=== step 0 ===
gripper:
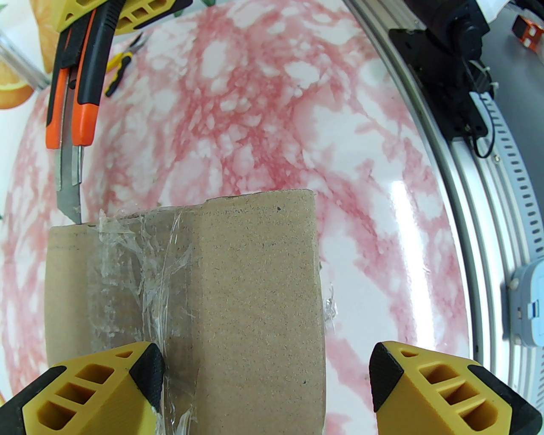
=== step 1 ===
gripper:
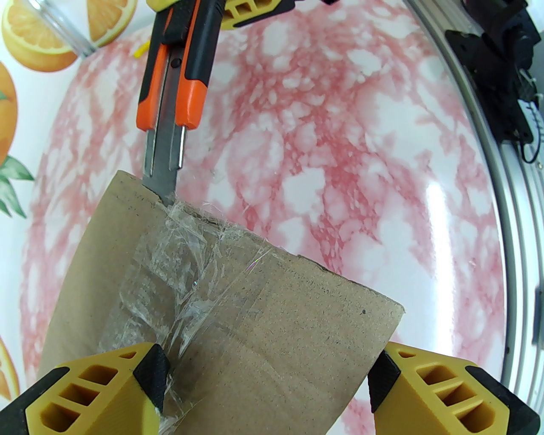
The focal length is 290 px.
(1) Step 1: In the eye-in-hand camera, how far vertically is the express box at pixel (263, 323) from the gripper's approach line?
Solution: 0.5 inches up
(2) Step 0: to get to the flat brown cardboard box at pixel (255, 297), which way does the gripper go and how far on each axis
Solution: 0.1 inches to the right, 0.7 inches up, 0.4 inches forward
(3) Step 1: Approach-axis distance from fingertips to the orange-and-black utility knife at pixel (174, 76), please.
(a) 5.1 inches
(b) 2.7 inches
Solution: (b)
